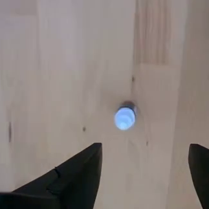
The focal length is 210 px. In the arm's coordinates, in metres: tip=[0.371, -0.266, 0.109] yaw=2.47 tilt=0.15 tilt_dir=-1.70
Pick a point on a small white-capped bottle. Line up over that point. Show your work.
Small white-capped bottle: pixel (123, 118)
Going straight down, the gripper lands at: (144, 111)
Error right in the image ≈ -0.017 m
Error up in the image ≈ 0.001 m
Image right, in the arm's axes = (cos(yaw), sin(yaw)) = (cos(2.47), sin(2.47)) = (-0.783, 0.622)
Image up, in the arm's axes = (-sin(yaw), cos(yaw)) = (-0.622, -0.783)
Move = error right * image right + error up * image up = -0.017 * (-0.783, 0.622) + 0.001 * (-0.622, -0.783) = (0.013, -0.011) m
Goal = tip + move = (0.371, -0.266) + (0.013, -0.011) = (0.384, -0.277) m
Distance to move = sqrt(0.013^2 + (-0.011)^2) = 0.017 m
Lined up to begin with (within 0.02 m)? 0.017 < 0.02, so yes
